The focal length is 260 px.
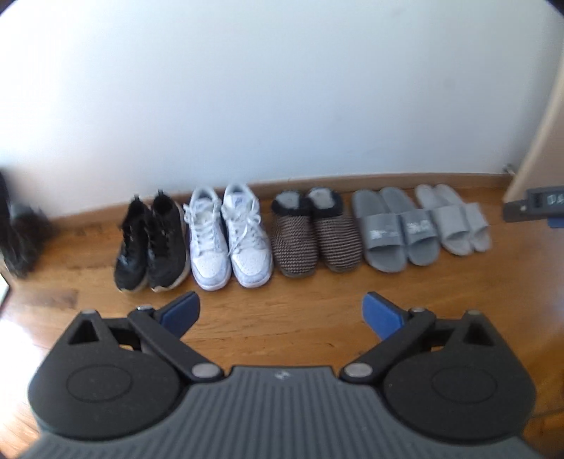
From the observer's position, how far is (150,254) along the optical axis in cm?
53.9

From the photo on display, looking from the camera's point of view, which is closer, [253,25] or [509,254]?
[253,25]

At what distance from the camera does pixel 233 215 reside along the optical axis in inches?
21.67

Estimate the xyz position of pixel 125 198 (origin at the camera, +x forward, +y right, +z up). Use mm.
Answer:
(658, -453, 110)

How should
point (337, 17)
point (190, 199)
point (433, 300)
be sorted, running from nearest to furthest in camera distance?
point (337, 17) → point (433, 300) → point (190, 199)

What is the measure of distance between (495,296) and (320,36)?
71.8 cm

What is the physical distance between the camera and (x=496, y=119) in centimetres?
55.2

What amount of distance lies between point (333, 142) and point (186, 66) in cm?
38.1

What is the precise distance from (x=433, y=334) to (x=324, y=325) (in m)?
0.43

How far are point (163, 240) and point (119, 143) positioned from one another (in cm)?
27.5

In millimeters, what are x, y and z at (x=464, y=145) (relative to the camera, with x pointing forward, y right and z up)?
(626, 538, 272)

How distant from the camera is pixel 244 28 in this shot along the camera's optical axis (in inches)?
15.44

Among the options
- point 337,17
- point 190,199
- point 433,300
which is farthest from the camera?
point 190,199

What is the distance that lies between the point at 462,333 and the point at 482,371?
0.02 meters

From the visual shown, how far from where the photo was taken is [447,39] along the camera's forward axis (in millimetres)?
395

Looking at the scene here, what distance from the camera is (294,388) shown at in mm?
57

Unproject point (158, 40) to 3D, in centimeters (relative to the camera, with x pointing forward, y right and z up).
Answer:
(37.7, -25.3, 39.3)

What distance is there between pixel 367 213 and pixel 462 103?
421 mm

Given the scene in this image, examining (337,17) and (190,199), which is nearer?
(337,17)

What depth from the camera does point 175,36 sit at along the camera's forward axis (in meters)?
0.38

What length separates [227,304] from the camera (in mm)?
531

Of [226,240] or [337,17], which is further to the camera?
[226,240]

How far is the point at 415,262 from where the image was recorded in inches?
22.00
